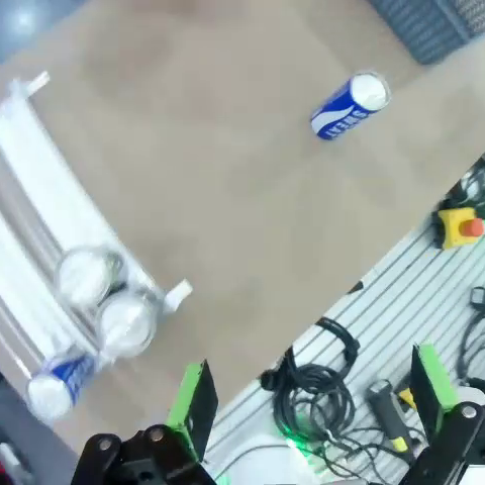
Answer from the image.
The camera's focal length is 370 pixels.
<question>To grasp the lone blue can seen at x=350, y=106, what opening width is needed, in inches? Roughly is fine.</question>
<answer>Around 2 in, I'd say.</answer>
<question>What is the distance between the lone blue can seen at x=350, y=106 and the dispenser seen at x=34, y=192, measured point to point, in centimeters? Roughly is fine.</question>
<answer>Around 41 cm.</answer>
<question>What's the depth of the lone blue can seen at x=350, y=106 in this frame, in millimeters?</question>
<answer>Close to 397 mm.</answer>
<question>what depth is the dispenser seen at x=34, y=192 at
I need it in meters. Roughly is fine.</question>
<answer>0.38 m.</answer>
